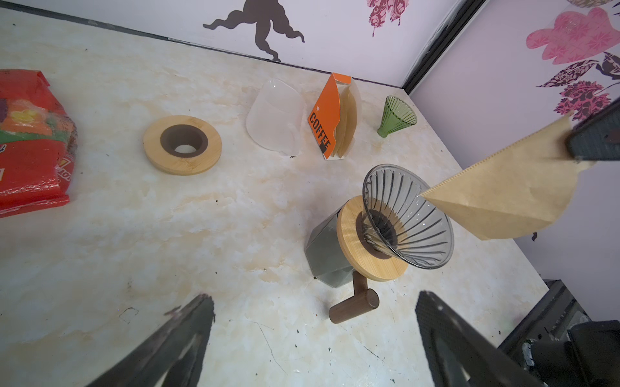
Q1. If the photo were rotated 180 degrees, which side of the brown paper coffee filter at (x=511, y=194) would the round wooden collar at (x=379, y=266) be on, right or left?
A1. right

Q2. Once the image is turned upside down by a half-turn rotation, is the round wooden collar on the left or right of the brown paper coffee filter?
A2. right

